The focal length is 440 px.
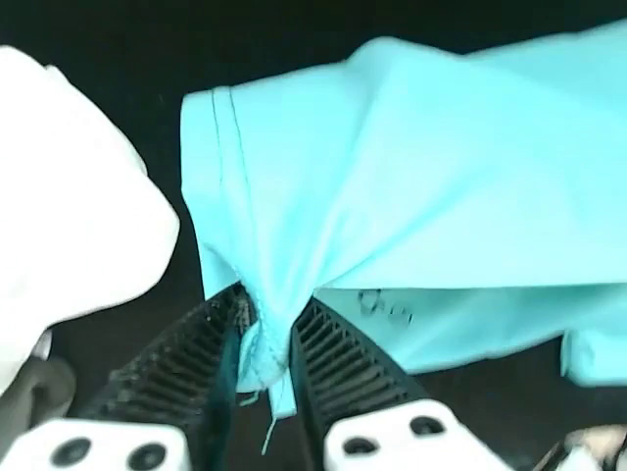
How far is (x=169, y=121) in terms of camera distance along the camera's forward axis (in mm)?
208

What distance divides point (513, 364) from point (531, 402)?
1.09 inches

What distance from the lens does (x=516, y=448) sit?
0.258 metres

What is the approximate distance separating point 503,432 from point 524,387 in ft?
0.103

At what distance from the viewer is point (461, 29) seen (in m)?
0.192

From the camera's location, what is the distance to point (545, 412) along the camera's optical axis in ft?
0.820

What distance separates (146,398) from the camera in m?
0.085

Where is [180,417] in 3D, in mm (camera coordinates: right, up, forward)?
(-22, -34, 82)

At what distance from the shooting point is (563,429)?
0.829 feet

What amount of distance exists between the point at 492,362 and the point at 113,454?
0.718 ft

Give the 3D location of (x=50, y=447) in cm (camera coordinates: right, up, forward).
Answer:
(-4.0, -3.4, 7.0)

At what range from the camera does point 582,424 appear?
25.1 cm

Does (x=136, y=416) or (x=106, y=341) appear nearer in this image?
(x=136, y=416)

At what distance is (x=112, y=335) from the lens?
0.802 ft

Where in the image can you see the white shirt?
(70, 205)

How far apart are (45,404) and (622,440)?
325 mm
